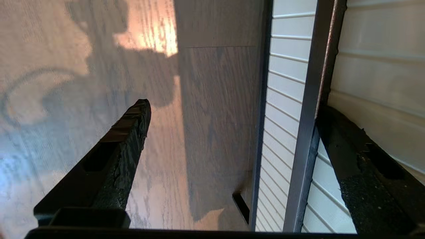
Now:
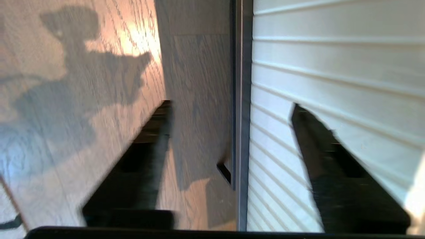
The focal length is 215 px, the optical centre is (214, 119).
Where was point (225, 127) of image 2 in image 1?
[245, 153]
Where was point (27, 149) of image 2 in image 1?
[14, 176]
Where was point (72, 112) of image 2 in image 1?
[66, 136]
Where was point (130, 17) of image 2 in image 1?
[137, 25]
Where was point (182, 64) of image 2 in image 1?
[198, 82]
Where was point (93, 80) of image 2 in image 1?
[91, 100]
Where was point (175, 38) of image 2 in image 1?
[191, 51]
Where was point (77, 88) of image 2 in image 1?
[72, 109]
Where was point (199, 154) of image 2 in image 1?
[213, 183]
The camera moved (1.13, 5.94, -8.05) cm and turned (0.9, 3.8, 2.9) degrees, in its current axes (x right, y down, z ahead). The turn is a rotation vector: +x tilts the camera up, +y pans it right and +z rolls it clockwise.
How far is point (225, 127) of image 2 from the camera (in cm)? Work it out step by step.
Same point in image 1: (245, 153)
Lens distortion: small
Without the rotation = (245, 153) rotated by (-0.9, -3.8, -2.9) degrees = (232, 155)
Parallax in y = 155 - 127 = 28 px
Pixels from centre = 155 - 119 = 36 px
Depth = (focal length · move down - pixels from centre · move ahead) / parallax = (215 · 5.94 - 36 · (-8.05)) / 28 = (1277.1 - (-289.8)) / 28 = 1566.9 / 28 = 56.0 cm
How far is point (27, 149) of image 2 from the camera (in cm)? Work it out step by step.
Same point in image 1: (14, 176)
Lens distortion: small
Without the rotation = (14, 176) rotated by (-0.9, -3.8, -2.9) degrees = (-12, 195)
Parallax in y = 195 - 149 = 46 px
Pixels from centre = 195 - 119 = 76 px
Depth = (focal length · move down - pixels from centre · move ahead) / parallax = (215 · 5.94 - 76 · (-8.05)) / 46 = (1277.1 - (-611.8)) / 46 = 1888.9 / 46 = 41.1 cm
